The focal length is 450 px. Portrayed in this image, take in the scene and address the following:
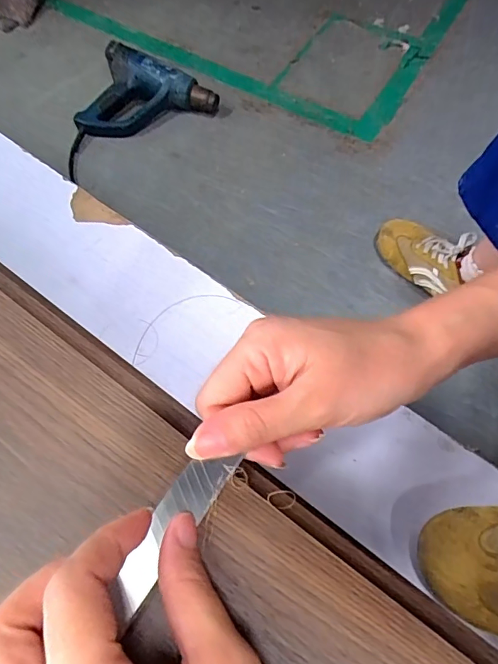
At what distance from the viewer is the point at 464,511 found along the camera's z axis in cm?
38.9

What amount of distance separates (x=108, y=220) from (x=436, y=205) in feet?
1.845

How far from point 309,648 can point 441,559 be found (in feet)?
0.827

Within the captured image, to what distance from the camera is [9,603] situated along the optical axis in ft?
0.485

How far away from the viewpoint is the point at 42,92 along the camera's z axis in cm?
94.1

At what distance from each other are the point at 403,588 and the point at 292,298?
0.551 meters

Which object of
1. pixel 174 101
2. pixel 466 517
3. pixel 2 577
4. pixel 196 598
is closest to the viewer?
pixel 196 598

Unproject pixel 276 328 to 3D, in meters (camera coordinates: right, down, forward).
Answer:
(0.012, -0.002, 0.203)

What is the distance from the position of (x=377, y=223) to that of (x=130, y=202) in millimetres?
428

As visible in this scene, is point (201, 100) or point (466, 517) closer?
point (466, 517)

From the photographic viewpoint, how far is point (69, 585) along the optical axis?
0.138 m

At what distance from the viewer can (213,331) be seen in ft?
1.636

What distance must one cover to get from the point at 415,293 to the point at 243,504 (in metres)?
0.604

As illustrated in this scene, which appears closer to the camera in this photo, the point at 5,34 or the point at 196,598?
the point at 196,598

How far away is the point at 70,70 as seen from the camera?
3.082 ft

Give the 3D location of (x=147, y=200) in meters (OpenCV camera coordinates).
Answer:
(-0.178, -0.229, 0.790)

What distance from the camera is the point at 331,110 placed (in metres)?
0.900

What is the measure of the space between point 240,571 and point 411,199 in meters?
0.764

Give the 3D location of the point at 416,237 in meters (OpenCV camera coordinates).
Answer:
(0.263, -0.148, 0.711)

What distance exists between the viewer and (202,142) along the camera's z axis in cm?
84.9

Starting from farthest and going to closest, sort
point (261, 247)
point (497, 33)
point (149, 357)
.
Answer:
point (497, 33) > point (261, 247) > point (149, 357)

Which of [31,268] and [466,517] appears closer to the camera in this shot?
[466,517]

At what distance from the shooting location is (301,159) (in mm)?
837
